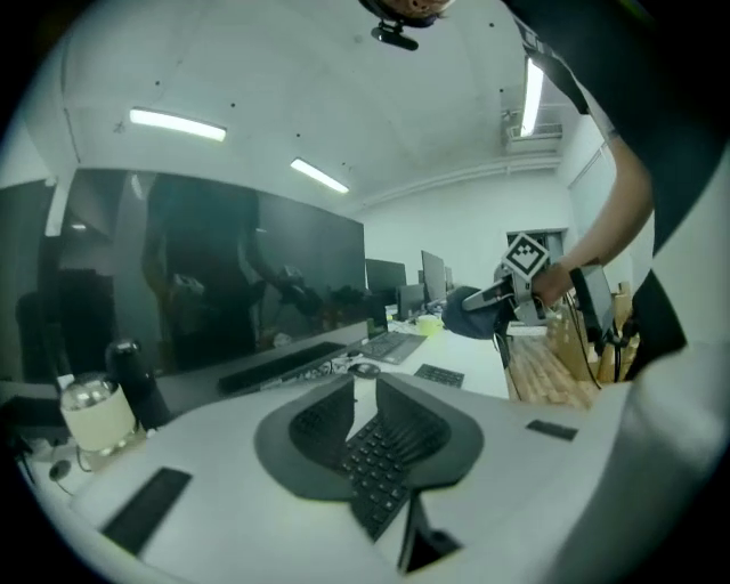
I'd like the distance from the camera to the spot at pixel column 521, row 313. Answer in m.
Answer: about 0.250 m
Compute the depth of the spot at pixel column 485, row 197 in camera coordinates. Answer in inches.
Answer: about 80.6 in
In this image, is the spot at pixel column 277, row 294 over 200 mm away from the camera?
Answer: yes
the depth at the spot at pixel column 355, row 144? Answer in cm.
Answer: about 230.8 cm
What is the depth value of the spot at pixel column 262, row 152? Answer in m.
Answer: about 2.064 m
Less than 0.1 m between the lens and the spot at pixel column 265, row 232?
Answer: no
